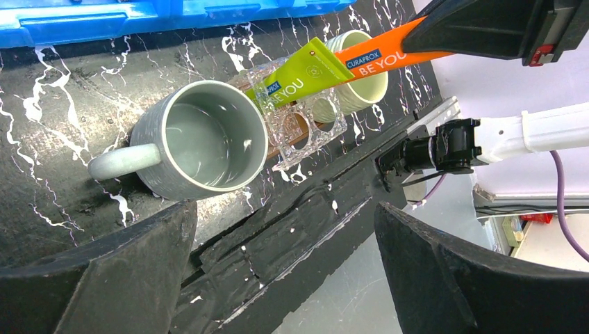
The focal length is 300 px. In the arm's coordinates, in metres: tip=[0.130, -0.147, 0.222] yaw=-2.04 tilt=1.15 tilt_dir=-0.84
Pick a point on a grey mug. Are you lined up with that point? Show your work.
Grey mug: at (195, 153)
Going straight down, the gripper lands at: (159, 208)
Error right in the picture ≈ 0.023 m
Error up in the picture ≈ 0.056 m
Picture right, in the arm's axes = (cos(yaw), sin(yaw)) = (cos(-2.04), sin(-2.04)) = (-0.452, -0.892)
Picture up, in the arm's axes = (-sin(yaw), cos(yaw)) = (0.892, -0.452)
Move = error right × picture right + error up × picture up = 0.023 × (-0.452, -0.892) + 0.056 × (0.892, -0.452) = (0.040, -0.046) m
Goal = tip + move = (0.130, -0.147) + (0.040, -0.046) = (0.170, -0.193) m
Distance to move = √(0.040² + (-0.046)²) = 0.061 m
Lined up (within 0.02 m)? 0.061 ≥ 0.02, so no
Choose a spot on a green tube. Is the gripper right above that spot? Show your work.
Green tube: at (313, 71)
Going straight down, the gripper lands at: (159, 208)
Error right in the picture ≈ 0.070 m
Error up in the picture ≈ 0.111 m
Picture right, in the arm's axes = (cos(yaw), sin(yaw)) = (cos(-2.04), sin(-2.04)) = (-0.452, -0.892)
Picture up, in the arm's axes = (-sin(yaw), cos(yaw)) = (0.892, -0.452)
Move = error right × picture right + error up × picture up = 0.070 × (-0.452, -0.892) + 0.111 × (0.892, -0.452) = (0.067, -0.113) m
Goal = tip + move = (0.130, -0.147) + (0.067, -0.113) = (0.197, -0.260) m
Distance to move = √(0.067² + (-0.113)²) = 0.131 m
Lined up (within 0.02 m)? 0.131 ≥ 0.02, so no
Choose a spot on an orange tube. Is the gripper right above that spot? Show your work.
Orange tube: at (377, 56)
Going straight down, the gripper lands at: (159, 208)
Error right in the picture ≈ 0.114 m
Error up in the picture ≈ 0.126 m
Picture right, in the arm's axes = (cos(yaw), sin(yaw)) = (cos(-2.04), sin(-2.04)) = (-0.452, -0.892)
Picture up, in the arm's axes = (-sin(yaw), cos(yaw)) = (0.892, -0.452)
Move = error right × picture right + error up × picture up = 0.114 × (-0.452, -0.892) + 0.126 × (0.892, -0.452) = (0.061, -0.159) m
Goal = tip + move = (0.130, -0.147) + (0.061, -0.159) = (0.191, -0.306) m
Distance to move = √(0.061² + (-0.159)²) = 0.170 m
Lined up (within 0.02 m)? 0.170 ≥ 0.02, so no
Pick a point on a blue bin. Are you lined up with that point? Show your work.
Blue bin: at (39, 22)
Going straight down, the gripper lands at: (159, 208)
Error right in the picture ≈ -0.109 m
Error up in the picture ≈ 0.135 m
Picture right, in the arm's axes = (cos(yaw), sin(yaw)) = (cos(-2.04), sin(-2.04)) = (-0.452, -0.892)
Picture up, in the arm's axes = (-sin(yaw), cos(yaw)) = (0.892, -0.452)
Move = error right × picture right + error up × picture up = -0.109 × (-0.452, -0.892) + 0.135 × (0.892, -0.452) = (0.170, 0.036) m
Goal = tip + move = (0.130, -0.147) + (0.170, 0.036) = (0.300, -0.111) m
Distance to move = √(0.170² + 0.036²) = 0.174 m
Lined up (within 0.02 m)? 0.174 ≥ 0.02, so no
